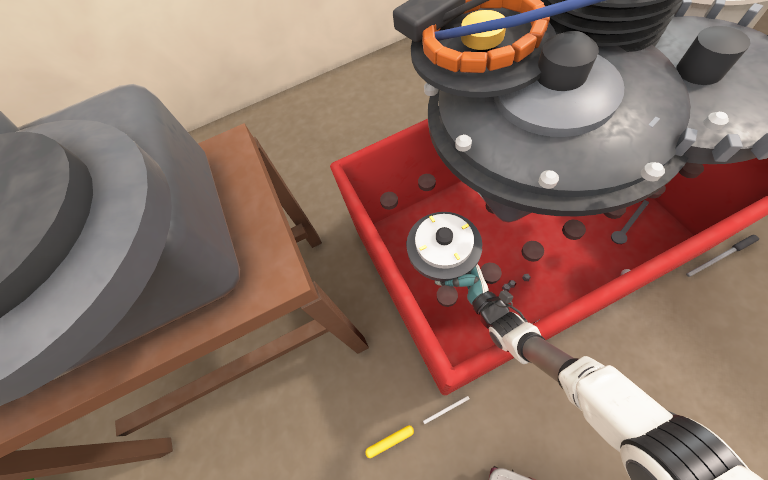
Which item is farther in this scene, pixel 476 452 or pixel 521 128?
pixel 476 452

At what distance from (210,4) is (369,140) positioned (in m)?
0.95

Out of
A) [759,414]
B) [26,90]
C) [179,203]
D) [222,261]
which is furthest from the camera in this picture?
[26,90]

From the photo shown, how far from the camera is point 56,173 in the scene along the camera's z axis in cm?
44.9

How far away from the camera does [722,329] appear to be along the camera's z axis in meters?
1.21

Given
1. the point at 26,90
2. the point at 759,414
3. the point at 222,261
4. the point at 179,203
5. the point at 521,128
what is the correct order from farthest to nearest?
the point at 26,90 > the point at 759,414 > the point at 521,128 > the point at 222,261 > the point at 179,203

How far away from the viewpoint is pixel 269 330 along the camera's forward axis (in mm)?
1415

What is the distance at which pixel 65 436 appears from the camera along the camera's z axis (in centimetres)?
132.8

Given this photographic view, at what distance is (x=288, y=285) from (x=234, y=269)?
11.1 cm

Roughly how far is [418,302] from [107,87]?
5.935 ft

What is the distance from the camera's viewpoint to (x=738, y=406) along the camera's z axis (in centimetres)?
110.0

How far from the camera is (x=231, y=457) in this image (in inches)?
48.07

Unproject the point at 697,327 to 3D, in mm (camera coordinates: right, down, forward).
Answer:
(1113, 311, 1217)

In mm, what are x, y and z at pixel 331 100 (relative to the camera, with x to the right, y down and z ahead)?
(-305, -811, 1994)

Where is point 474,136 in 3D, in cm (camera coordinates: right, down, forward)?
(21.5, -24.6, 81.6)

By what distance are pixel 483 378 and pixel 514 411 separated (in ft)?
0.46

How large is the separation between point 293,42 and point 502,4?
4.622 feet

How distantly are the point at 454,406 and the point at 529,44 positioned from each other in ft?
3.59

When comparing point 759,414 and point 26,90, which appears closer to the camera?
point 759,414

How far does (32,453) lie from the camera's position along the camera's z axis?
0.83 meters

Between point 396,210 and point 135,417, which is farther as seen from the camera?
point 396,210

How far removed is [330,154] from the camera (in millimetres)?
1807

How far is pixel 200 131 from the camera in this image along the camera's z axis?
6.620 feet
